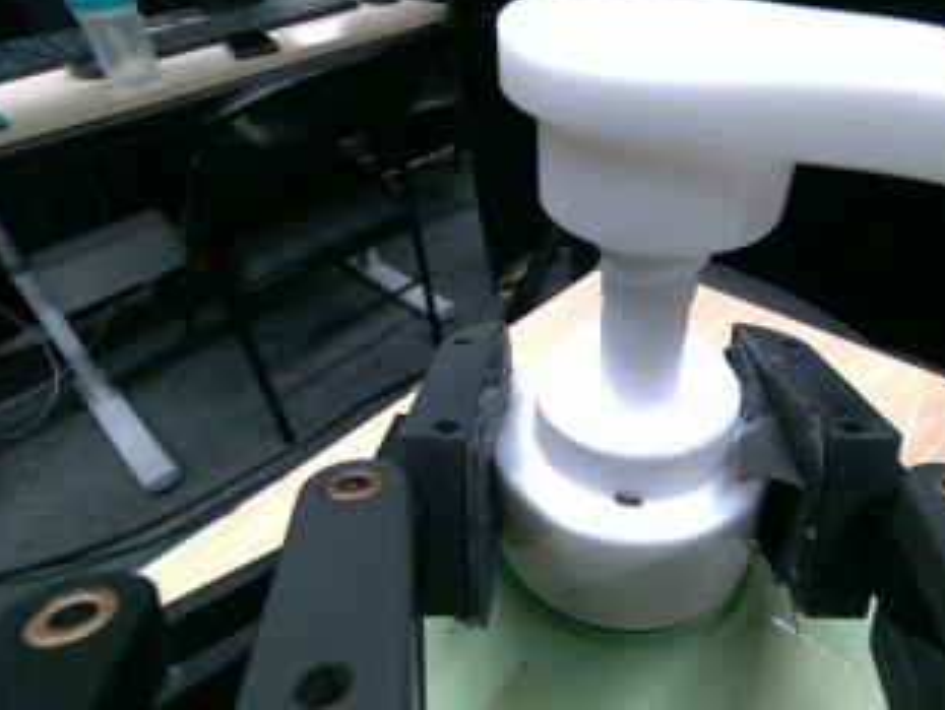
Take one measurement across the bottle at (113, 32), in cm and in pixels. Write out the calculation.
True span ~ 8.1 cm
Edges: (92, 44), (140, 18)
Span in pixels = sqrt((140 - 92)**2 + (44 - 18)**2) = 55 px
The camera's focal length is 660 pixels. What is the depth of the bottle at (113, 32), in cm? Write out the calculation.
Depth = focal length * true span / span in pixels = 660 * 8.1 / 55 = 97.2 cm
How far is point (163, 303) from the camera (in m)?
1.96
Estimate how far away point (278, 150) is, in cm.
113.6
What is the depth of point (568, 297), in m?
0.69
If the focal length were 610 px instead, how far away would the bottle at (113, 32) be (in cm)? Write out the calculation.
Depth = focal length * true span / span in pixels = 610 * 8.1 / 55 = 89.8 cm
